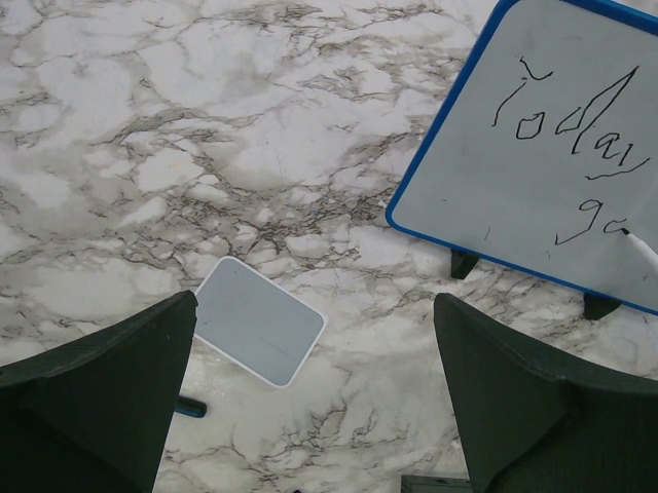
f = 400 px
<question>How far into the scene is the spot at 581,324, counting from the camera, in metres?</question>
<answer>Approx. 0.384 m.</answer>
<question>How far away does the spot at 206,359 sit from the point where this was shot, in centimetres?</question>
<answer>Approx. 32.8 cm.</answer>
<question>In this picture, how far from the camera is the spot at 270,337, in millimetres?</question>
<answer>Approx. 319 mm.</answer>
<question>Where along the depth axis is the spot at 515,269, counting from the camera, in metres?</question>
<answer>Approx. 0.389 m.</answer>
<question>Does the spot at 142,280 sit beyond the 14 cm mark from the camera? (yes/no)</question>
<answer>Yes.</answer>
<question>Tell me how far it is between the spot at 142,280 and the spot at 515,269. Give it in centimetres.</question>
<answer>Approx. 34.2 cm.</answer>
